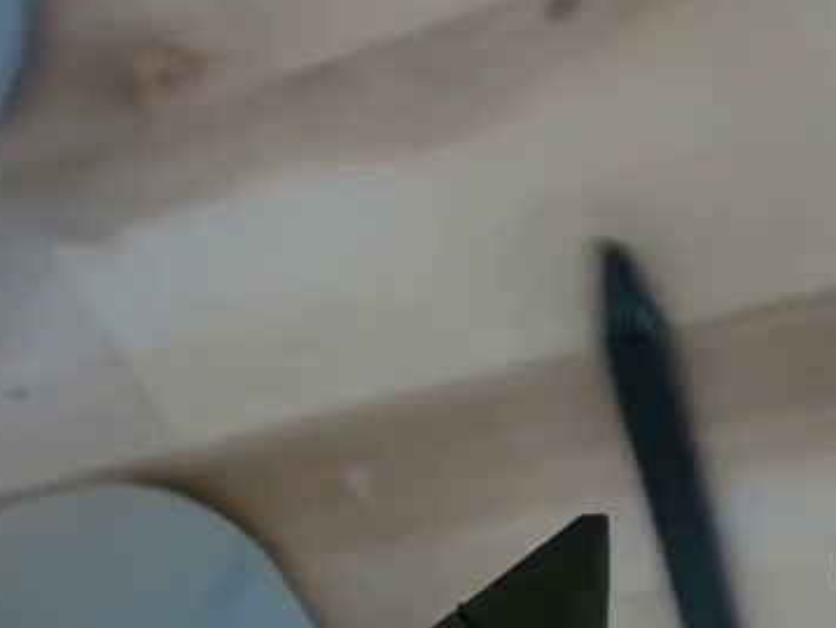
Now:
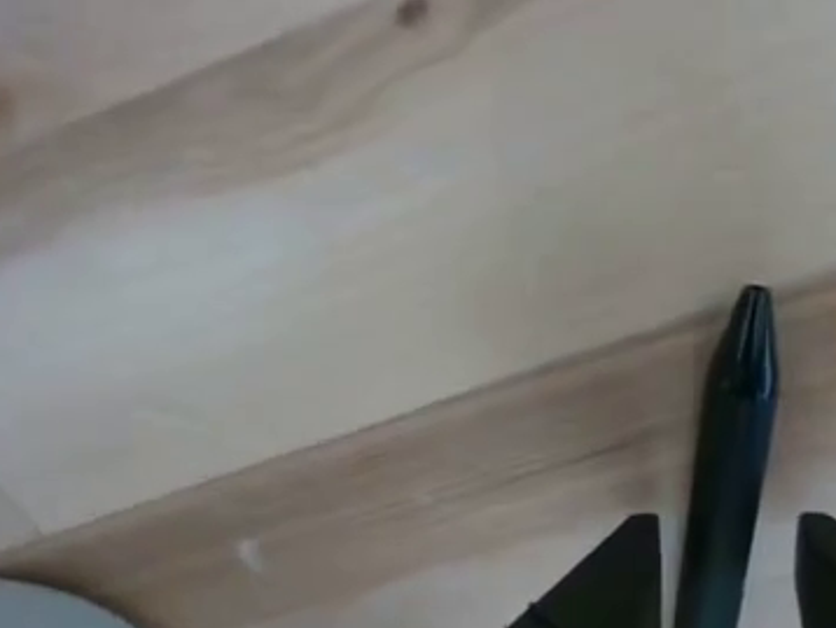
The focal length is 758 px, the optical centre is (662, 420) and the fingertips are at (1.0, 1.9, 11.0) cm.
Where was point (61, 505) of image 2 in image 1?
[199, 425]
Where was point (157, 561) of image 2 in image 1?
[278, 480]
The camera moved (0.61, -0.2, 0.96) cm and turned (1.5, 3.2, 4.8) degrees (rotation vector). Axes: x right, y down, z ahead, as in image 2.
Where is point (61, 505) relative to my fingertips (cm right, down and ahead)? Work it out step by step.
Same point in image 1: (199, 425)
Lens distortion: small
With the camera's turn undone = (199, 425) rotated by (-1.5, -3.2, -4.8) degrees = (141, 487)
Disparity in x = 141 - 61 = 80 px
Pixels from centre = 141 - 662 = -521 px
Depth = (focal length * move right - pixels from centre * move ahead) / disparity = (758 * 0.61 - (-521) * 0.96) / 80 = (462.38 - (-500.16)) / 80 = 962.54 / 80 = 12.0 cm
Right of the camera = (x - centre x) * depth / focal length = (61 - 662) * 12.0 / 758 = -9.5 cm
Down from the camera = (y - centre y) * depth / focal length = (505 - 420) * 12.0 / 758 = 1.3 cm
From the fingertips = (right, down, depth) - fingertips = (-9.5, 1.3, 12.0) - (1.0, 1.9, 11.0) = (-10.5, -0.6, 1.0) cm
Would closing now pinch that exact spot? no
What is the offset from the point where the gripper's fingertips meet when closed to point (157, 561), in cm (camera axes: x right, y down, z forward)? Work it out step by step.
Same point in image 1: (278, 480)
Lens distortion: small
With the camera's turn undone = (278, 480) rotated by (-1.5, -3.2, -4.8) degrees = (229, 537)
Disparity in x = 229 - 157 = 72 px
Pixels from centre = 229 - 662 = -433 px
Depth = (focal length * move right - pixels from centre * move ahead) / disparity = (758 * 0.61 - (-433) * 0.96) / 72 = (462.38 - (-415.68)) / 72 = 878.06 / 72 = 12.2 cm
Right of the camera = (x - centre x) * depth / focal length = (157 - 662) * 12.2 / 758 = -8.1 cm
Down from the camera = (y - centre y) * depth / focal length = (561 - 420) * 12.2 / 758 = 2.3 cm
From the fingertips = (right, down, depth) - fingertips = (-8.1, 2.3, 12.2) - (1.0, 1.9, 11.0) = (-9.1, 0.4, 1.2) cm
Would closing now pinch that exact spot? no
